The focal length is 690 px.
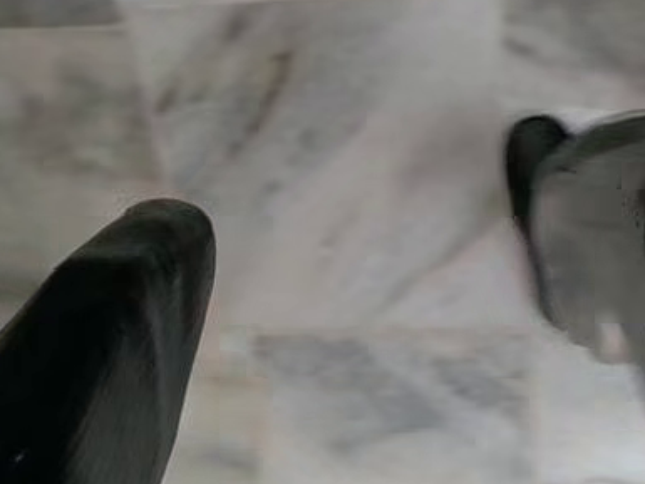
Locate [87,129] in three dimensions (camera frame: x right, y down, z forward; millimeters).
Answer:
(-224, -109, 666)

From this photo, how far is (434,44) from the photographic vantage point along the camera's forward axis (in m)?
0.573

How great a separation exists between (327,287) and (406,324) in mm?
82

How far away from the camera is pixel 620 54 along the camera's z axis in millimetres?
541

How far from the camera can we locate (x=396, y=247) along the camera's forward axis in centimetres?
62.5

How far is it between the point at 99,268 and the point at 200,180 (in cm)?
58.3

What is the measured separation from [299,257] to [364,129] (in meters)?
0.136

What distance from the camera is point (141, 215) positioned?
0.098m

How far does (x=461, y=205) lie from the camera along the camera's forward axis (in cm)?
60.2

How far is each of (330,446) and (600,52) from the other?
1.479ft

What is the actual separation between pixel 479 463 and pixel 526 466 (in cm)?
4.5

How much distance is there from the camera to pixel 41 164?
690 mm

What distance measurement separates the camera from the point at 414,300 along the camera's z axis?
634 millimetres

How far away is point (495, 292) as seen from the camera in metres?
0.615

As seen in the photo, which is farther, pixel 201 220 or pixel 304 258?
pixel 304 258

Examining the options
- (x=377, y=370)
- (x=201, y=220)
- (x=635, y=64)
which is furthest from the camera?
(x=377, y=370)

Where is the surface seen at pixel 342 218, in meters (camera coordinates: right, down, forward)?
(0.020, -0.022, 0.630)

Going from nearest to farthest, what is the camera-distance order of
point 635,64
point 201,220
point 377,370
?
1. point 201,220
2. point 635,64
3. point 377,370

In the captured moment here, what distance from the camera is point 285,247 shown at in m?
0.649

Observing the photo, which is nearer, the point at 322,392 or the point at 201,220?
the point at 201,220

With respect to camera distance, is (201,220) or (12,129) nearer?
(201,220)

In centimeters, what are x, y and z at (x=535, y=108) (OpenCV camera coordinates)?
(18.5, -11.6, 56.7)
